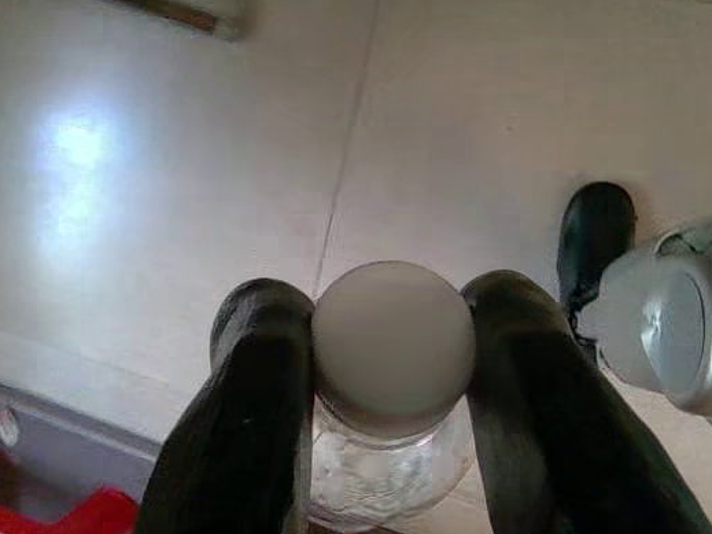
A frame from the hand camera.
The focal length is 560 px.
Which one is deeper in the image, the surface at (x=490, y=464) or the surface at (x=434, y=175)? the surface at (x=434, y=175)
does the surface at (x=131, y=203) exceed 190 cm in distance from the camera
Write 1 for yes and 0 for no. 0
What is the direct line distance between the jar seen at (x=394, y=363) and the surface at (x=490, y=464) (cm)? approx. 2.0 cm
Answer this for the image: the surface at (x=425, y=315) closer to the camera than the surface at (x=361, y=47)? Write 1 for yes and 0 for no. 1
